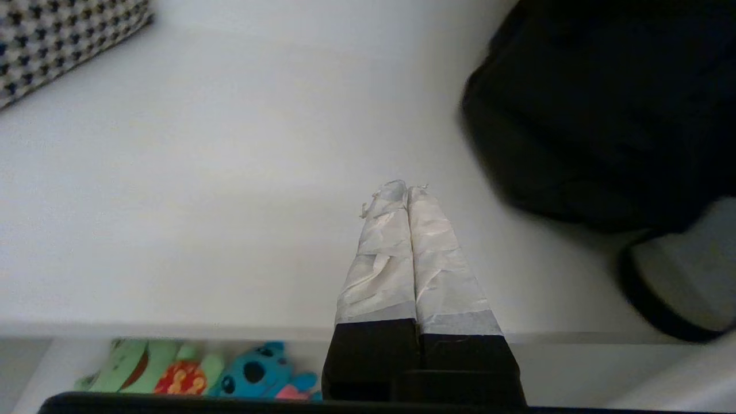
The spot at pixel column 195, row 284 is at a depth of 10.4 in.
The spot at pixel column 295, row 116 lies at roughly 17.4 in from the camera.
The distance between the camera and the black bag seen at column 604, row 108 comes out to 14.1 in.
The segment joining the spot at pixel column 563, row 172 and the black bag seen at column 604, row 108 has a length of 2.8 in.
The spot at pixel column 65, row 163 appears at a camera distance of 12.5 in.
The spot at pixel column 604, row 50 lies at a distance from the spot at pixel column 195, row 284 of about 16.7 in.
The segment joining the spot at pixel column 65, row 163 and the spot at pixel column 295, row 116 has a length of 8.9 in.
